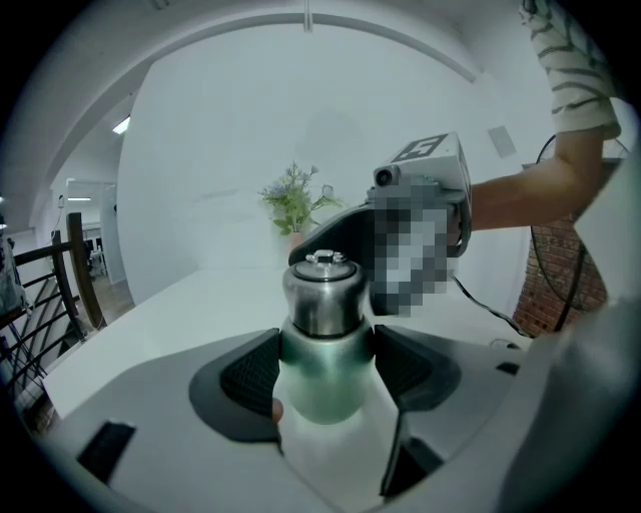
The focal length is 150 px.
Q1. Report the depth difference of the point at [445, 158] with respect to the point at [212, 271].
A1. -41.3 cm

